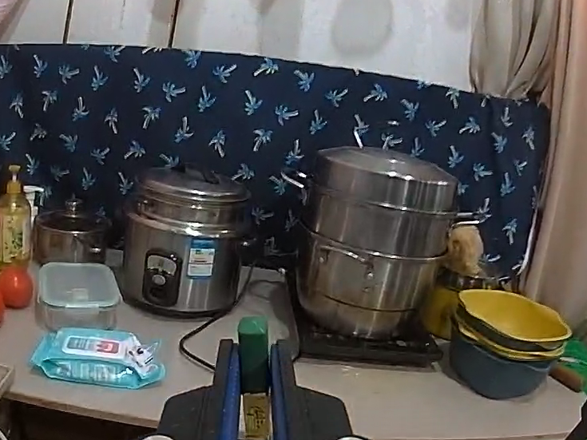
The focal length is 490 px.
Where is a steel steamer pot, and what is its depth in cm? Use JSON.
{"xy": [376, 241], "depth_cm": 81.7}
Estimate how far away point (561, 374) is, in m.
0.857
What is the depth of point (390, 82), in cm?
109.7
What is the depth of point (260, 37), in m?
1.177
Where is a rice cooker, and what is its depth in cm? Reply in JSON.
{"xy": [186, 241], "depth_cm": 88.4}
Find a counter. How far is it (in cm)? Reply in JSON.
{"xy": [380, 410], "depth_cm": 72.4}
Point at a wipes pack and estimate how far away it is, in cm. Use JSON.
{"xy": [97, 349], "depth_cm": 69.8}
